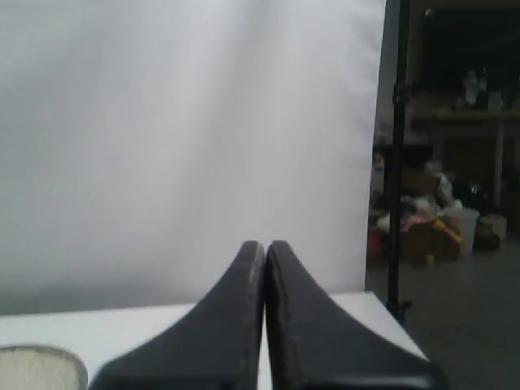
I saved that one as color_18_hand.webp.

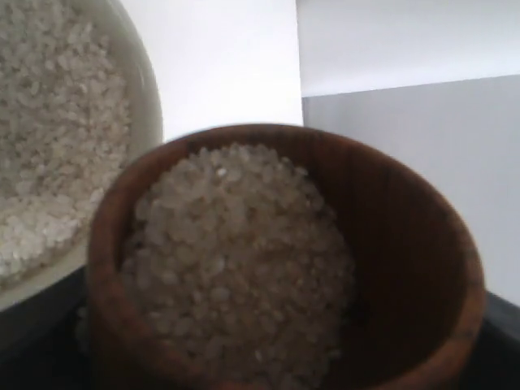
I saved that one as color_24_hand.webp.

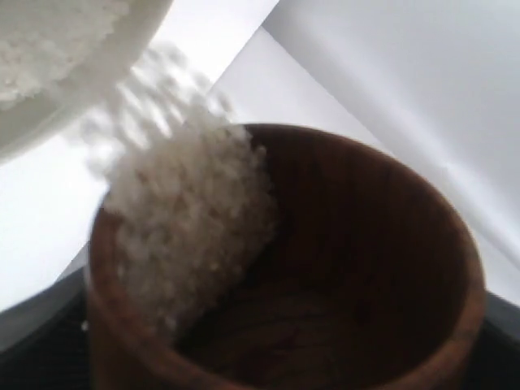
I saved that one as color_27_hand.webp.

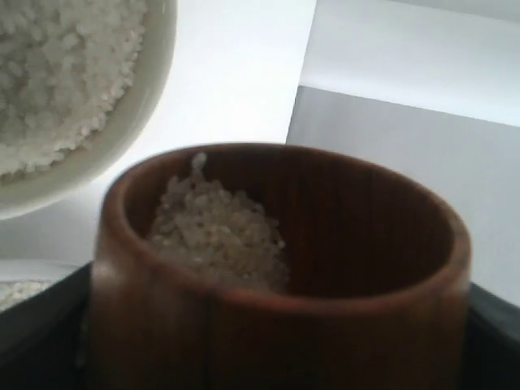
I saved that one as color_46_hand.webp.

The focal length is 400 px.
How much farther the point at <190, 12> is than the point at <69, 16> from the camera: 0.1 meters.
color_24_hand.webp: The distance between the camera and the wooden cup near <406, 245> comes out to 0.1 meters.
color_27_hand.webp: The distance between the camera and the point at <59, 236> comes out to 0.3 meters.
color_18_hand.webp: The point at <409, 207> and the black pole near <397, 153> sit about 3.1 meters from each other.
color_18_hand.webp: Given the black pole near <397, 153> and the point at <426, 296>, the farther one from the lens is the point at <426, 296>.
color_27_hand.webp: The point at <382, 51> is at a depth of 0.3 meters.
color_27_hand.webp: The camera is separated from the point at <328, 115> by 0.3 meters.
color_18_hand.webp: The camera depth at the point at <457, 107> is 3.9 meters.
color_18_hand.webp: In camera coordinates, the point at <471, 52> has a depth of 3.8 meters.
